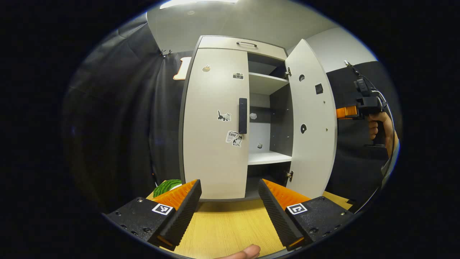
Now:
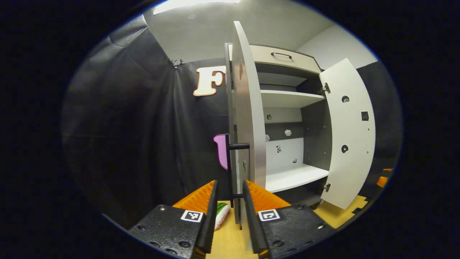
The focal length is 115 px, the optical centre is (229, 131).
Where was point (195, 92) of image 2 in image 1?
[174, 77]
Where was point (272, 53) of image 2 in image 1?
[238, 42]
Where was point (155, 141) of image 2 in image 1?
[132, 114]
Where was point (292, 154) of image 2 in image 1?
[257, 139]
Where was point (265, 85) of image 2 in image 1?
hidden
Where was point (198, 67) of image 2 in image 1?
[182, 57]
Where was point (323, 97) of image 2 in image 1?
[286, 80]
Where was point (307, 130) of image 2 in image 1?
[273, 116]
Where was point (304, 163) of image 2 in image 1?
[270, 150]
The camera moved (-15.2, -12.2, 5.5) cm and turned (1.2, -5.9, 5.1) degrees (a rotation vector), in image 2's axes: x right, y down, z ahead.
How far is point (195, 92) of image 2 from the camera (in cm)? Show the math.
In image 1: (174, 77)
Lens distortion: too large to triangulate
Depth by eye ≈ 73.8 cm
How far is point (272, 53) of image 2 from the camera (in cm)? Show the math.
In image 1: (238, 42)
Lens distortion: too large to triangulate
Depth by eye ≈ 37.8 cm
